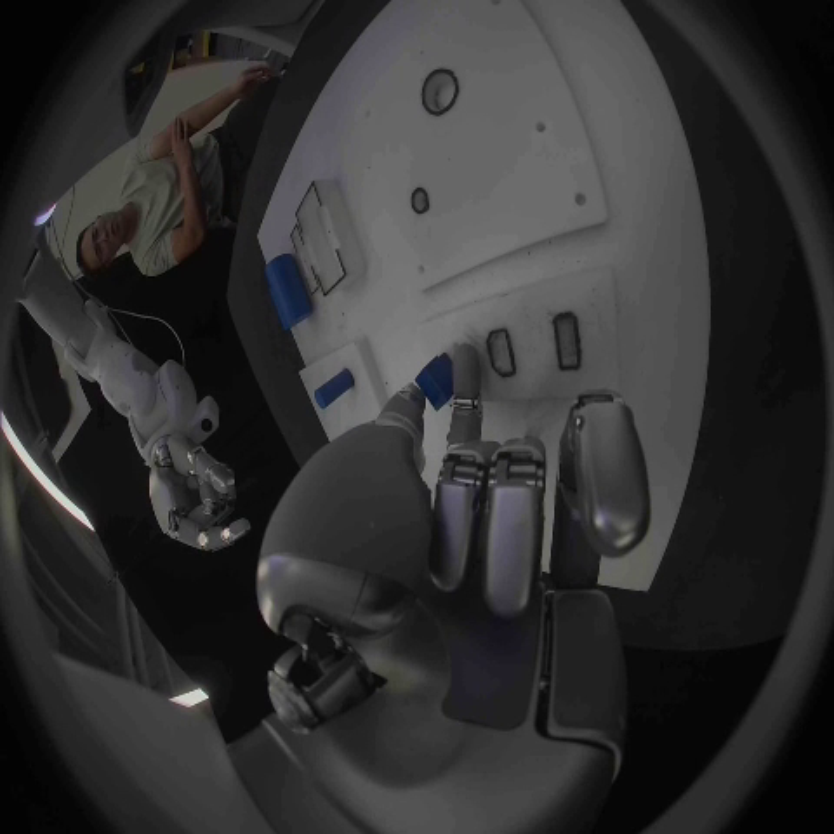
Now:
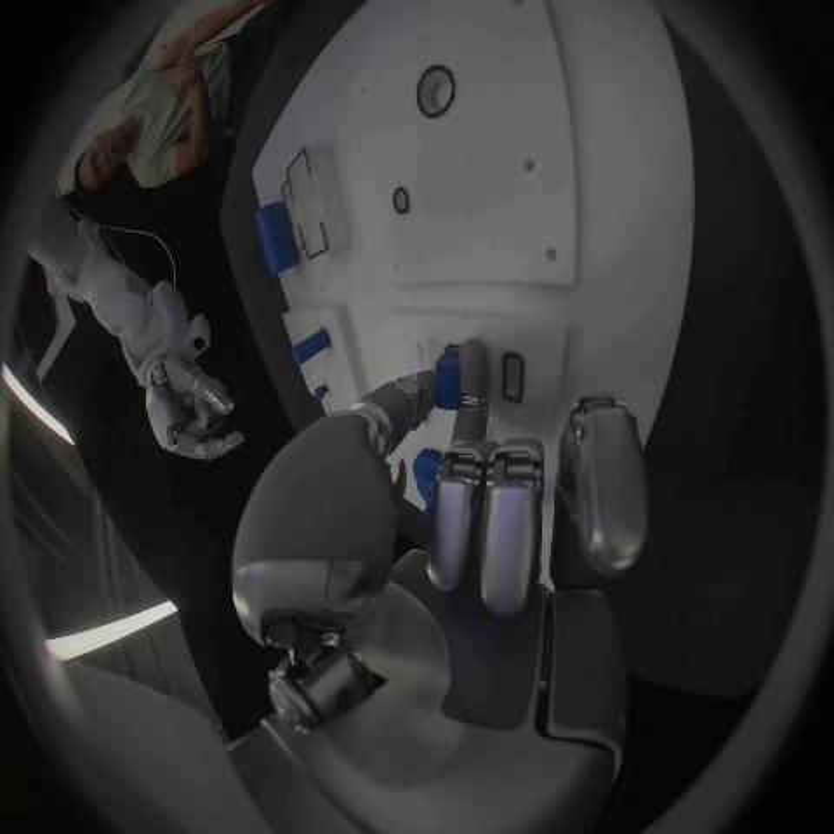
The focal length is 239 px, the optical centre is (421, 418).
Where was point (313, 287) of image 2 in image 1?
[330, 332]
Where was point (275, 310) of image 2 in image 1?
[290, 372]
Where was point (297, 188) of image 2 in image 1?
[308, 229]
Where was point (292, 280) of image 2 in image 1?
[307, 333]
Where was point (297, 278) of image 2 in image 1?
[312, 329]
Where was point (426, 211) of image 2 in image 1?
[446, 204]
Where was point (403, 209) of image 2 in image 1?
[423, 208]
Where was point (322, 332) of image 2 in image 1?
[344, 372]
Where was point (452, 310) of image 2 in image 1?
[488, 296]
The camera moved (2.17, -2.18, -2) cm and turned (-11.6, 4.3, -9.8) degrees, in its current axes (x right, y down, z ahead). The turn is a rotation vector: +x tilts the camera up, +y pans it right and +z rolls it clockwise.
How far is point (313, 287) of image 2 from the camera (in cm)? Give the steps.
Match in image 1: (330, 332)
Lens distortion: too large to triangulate
Estimated depth ≈ 22.9 cm
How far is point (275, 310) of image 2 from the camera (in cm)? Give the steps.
Match in image 1: (290, 372)
Lens distortion: too large to triangulate
Estimated depth ≈ 35.5 cm
